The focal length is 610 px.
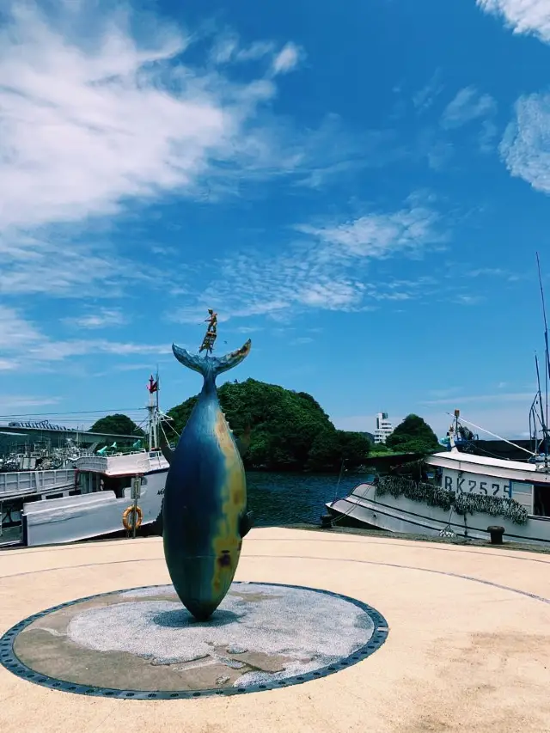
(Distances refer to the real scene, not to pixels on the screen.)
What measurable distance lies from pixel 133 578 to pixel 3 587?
2.88 m

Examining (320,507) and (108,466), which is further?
(320,507)

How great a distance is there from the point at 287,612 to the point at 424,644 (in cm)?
250

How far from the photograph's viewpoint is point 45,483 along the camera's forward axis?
3756cm

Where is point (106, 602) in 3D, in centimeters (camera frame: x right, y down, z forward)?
(-325, 455, 1174)

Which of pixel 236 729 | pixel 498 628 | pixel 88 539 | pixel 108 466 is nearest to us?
pixel 236 729

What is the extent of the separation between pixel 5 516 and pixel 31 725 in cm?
2984

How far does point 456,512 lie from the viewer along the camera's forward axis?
1123 inches

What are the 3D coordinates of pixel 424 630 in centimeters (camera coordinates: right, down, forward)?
(243, 428, 990)

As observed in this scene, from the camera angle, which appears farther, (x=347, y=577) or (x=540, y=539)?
(x=540, y=539)

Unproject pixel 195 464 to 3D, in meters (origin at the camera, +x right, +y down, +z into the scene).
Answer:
(-1.36, 1.68, 10.45)

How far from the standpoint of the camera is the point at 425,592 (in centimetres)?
1248

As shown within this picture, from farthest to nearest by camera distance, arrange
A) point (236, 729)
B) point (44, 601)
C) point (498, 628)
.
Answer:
point (44, 601)
point (498, 628)
point (236, 729)

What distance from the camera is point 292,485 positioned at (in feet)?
255

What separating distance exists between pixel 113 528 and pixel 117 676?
23726 mm

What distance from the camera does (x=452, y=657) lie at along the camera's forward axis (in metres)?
8.61

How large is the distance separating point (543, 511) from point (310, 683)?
2237cm

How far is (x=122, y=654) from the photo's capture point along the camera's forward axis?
8.70 m

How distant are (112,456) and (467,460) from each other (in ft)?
64.9

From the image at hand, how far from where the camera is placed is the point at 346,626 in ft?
32.8

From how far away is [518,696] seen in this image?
24.2 feet

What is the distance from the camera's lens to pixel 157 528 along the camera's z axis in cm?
1049

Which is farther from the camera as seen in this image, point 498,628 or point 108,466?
point 108,466
